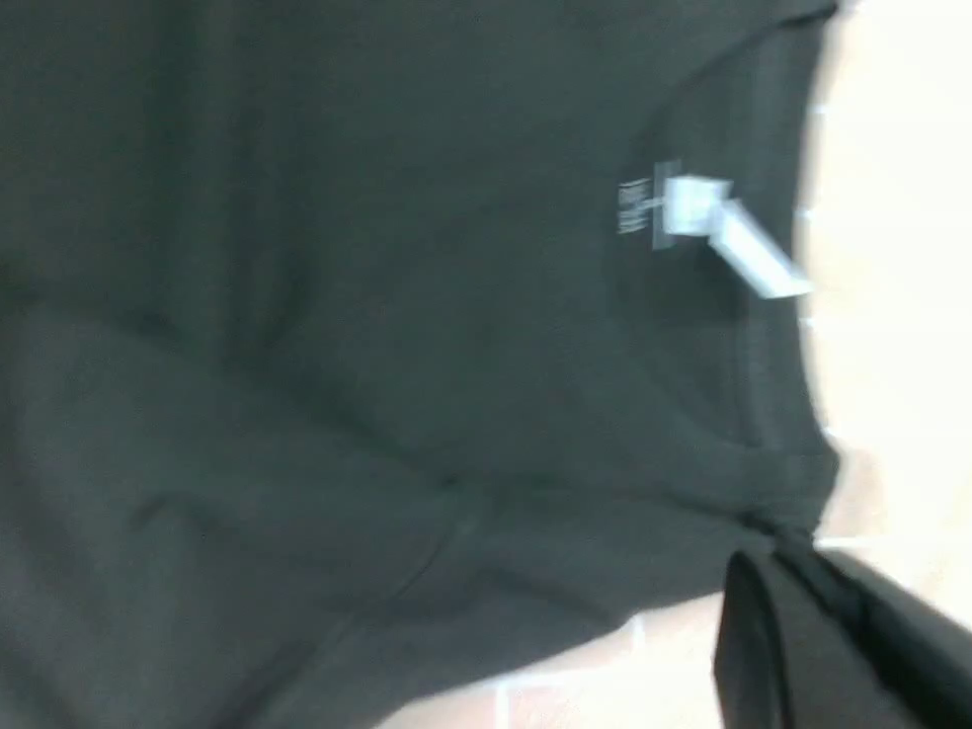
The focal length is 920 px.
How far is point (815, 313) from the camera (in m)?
0.331
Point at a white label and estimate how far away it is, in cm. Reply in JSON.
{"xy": [742, 241], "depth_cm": 32.4}
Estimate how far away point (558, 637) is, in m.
0.298
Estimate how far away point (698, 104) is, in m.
0.325
